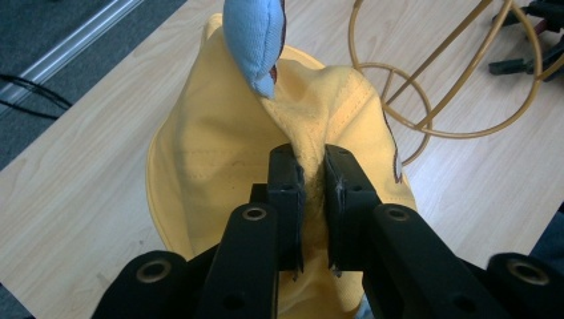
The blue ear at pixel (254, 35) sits 9.1 cm from the camera.
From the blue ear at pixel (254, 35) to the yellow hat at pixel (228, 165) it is 6.5 cm.
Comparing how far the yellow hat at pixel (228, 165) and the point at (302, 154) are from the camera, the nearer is the point at (302, 154).
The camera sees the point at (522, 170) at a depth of 39.9 cm.
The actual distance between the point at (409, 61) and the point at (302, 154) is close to 40.4 cm.
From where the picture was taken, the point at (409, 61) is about 42.7 cm away.
